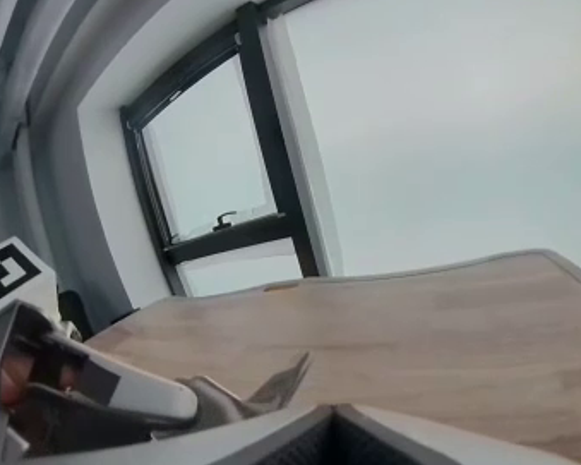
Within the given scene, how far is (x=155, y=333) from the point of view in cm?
65.2

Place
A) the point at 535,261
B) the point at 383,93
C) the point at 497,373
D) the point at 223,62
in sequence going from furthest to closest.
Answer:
the point at 223,62 > the point at 383,93 > the point at 535,261 > the point at 497,373

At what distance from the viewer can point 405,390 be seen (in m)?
0.22

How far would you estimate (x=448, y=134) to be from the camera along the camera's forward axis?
766 mm

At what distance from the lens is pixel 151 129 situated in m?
1.39

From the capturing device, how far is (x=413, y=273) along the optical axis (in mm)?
536

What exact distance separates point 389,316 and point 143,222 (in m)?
1.45

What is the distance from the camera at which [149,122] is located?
1.38m

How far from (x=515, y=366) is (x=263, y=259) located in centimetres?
107.4

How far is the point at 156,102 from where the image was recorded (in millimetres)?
1277

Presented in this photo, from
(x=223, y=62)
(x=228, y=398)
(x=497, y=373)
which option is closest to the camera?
(x=228, y=398)

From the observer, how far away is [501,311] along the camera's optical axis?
283mm

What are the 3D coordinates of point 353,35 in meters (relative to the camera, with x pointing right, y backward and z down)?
(0.207, -0.844, -0.739)

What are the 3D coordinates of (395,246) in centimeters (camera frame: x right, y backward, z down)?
(39.8, -93.5, 4.6)

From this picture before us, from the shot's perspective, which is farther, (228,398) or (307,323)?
(307,323)

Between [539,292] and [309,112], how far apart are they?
0.95 metres

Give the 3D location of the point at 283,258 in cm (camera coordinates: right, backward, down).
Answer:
(-3.1, -113.8, 11.2)

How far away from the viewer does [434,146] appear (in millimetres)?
798

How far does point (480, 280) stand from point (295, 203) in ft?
2.33

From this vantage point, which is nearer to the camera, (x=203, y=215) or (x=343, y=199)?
(x=343, y=199)

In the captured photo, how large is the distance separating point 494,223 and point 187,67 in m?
1.47

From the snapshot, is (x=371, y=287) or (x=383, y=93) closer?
(x=371, y=287)

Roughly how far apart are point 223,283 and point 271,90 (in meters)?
0.95
